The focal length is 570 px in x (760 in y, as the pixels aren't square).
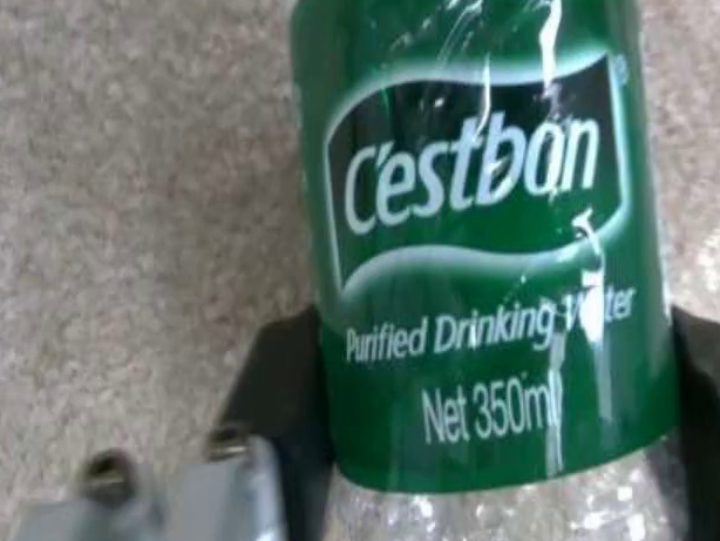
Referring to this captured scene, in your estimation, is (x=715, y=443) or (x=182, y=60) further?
(x=182, y=60)

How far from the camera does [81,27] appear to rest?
0.124 metres

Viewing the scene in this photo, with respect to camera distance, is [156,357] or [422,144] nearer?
[422,144]

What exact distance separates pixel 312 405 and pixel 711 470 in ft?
0.227

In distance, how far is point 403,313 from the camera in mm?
90

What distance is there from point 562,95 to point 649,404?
0.041 meters

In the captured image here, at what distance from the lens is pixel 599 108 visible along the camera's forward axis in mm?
87

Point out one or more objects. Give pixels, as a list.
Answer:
- clear green-labelled bottle [476,195]

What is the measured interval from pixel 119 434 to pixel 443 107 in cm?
8.9

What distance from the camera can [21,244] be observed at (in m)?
0.126

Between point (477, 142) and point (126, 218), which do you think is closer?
point (477, 142)

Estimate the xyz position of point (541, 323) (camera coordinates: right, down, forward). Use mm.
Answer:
(28, 6, 84)

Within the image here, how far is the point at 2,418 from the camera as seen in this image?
128 millimetres

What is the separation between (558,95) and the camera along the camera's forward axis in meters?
0.085

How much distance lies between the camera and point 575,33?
0.086m

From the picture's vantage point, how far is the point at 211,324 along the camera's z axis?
0.129m

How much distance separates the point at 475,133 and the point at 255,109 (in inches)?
2.26

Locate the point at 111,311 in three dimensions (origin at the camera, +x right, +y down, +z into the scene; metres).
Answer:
(-0.051, 0.007, 0.127)
